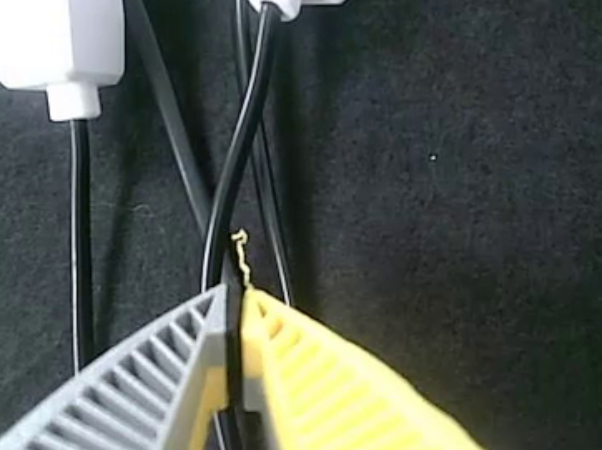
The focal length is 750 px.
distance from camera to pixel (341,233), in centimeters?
I'd say 15 centimeters.
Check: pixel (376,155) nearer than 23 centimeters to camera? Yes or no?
yes
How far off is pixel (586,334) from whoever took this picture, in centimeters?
It's roughly 14 centimeters from the lens.
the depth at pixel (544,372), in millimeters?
It's 138 millimeters away.
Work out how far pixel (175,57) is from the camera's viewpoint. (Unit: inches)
About 7 inches from the camera.
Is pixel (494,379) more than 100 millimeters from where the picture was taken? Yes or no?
yes
